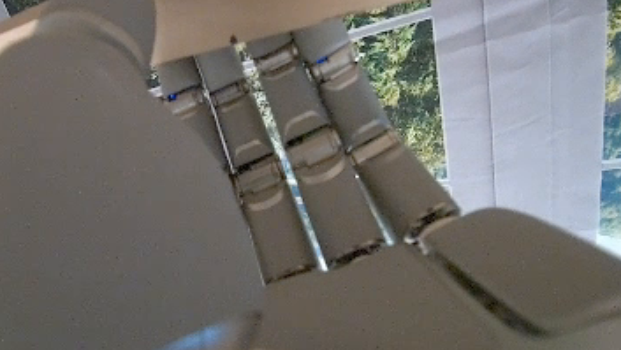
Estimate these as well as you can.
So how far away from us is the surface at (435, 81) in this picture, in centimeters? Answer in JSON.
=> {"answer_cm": 50.7}
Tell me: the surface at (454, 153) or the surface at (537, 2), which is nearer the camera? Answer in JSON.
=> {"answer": "surface at (537, 2)"}
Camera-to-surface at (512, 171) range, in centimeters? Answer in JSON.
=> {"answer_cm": 54.3}
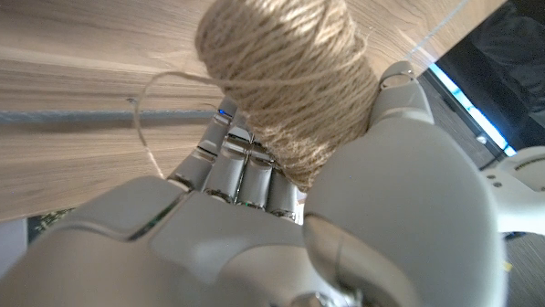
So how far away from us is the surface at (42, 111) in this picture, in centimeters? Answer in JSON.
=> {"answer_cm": 24.4}
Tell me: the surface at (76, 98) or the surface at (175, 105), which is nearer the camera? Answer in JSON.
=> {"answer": "surface at (76, 98)"}
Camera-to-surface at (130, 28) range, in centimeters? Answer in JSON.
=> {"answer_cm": 21.7}
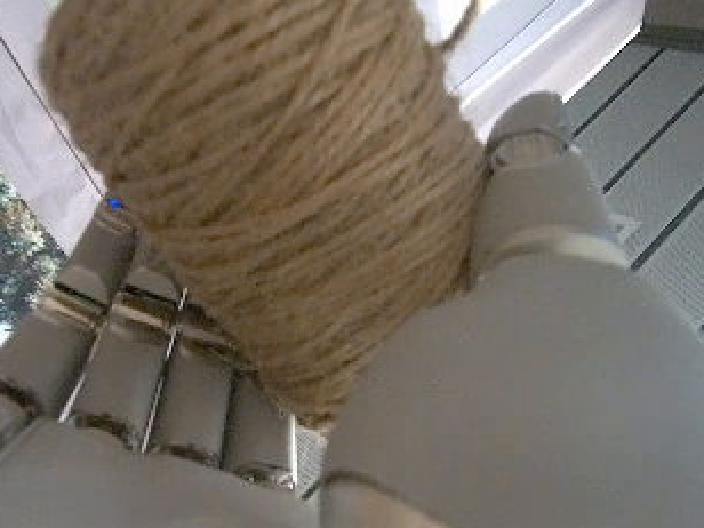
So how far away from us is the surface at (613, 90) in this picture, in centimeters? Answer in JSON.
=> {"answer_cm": 199.0}
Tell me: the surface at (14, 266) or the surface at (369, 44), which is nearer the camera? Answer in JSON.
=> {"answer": "surface at (369, 44)"}
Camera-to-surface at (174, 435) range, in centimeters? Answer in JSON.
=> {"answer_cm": 9.0}
